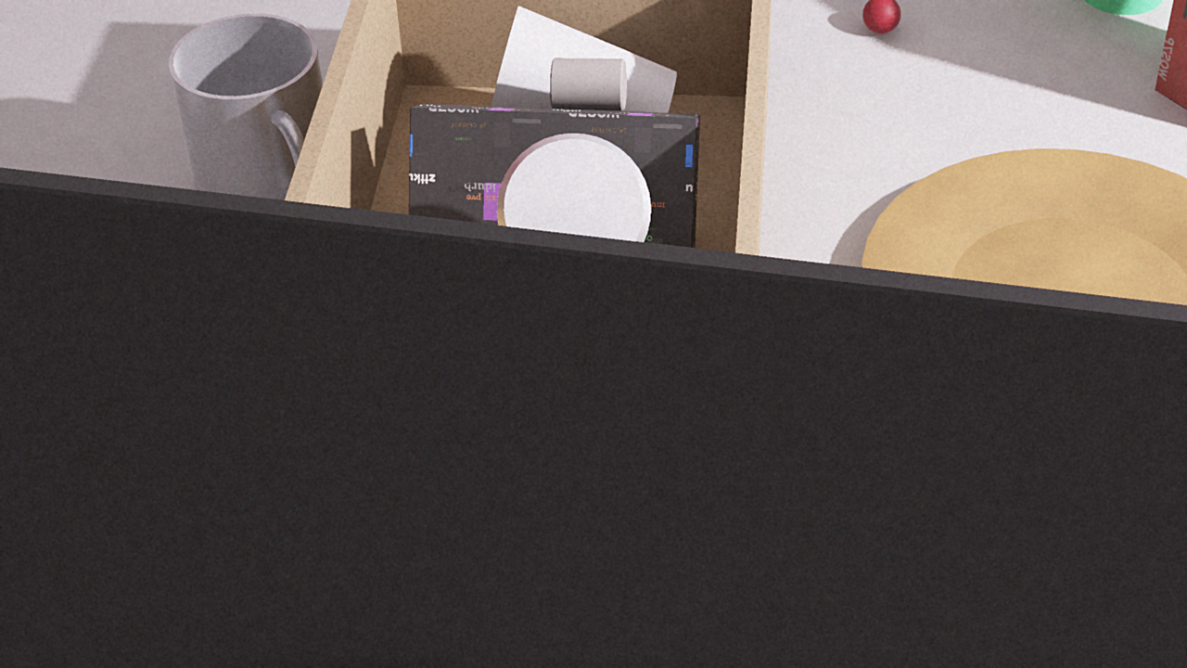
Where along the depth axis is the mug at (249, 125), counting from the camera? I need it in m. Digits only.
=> 1.21
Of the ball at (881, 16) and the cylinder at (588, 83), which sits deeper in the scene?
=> ball
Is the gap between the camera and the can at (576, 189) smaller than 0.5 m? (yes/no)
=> no
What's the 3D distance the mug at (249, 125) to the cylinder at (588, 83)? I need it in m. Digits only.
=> 0.21
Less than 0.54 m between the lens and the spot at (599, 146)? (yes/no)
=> no
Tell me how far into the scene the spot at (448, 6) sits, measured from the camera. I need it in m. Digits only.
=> 1.32
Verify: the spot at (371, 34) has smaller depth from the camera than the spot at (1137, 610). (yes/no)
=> no
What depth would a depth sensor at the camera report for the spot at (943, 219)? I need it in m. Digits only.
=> 1.23
